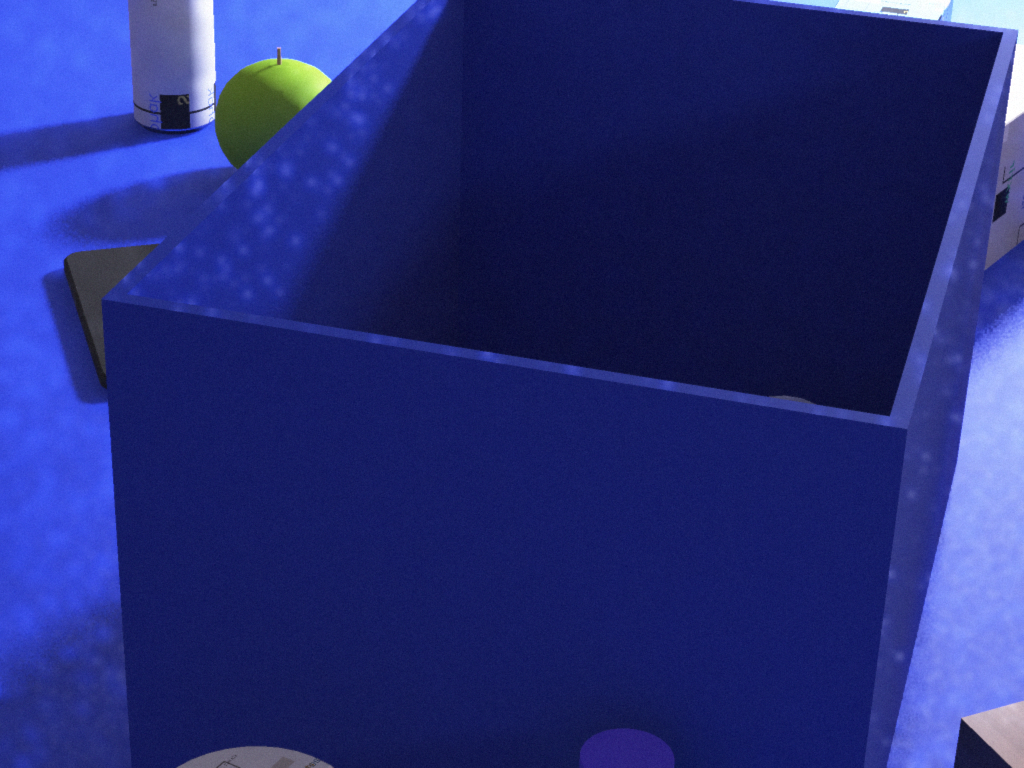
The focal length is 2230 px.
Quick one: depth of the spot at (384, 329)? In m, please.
approx. 1.00 meters
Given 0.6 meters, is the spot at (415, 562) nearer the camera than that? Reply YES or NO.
NO
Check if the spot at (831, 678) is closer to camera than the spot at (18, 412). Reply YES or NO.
YES
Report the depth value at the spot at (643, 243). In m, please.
approx. 1.07 meters
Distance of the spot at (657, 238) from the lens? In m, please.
approx. 1.07 meters
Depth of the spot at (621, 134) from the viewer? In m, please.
approx. 1.05 meters
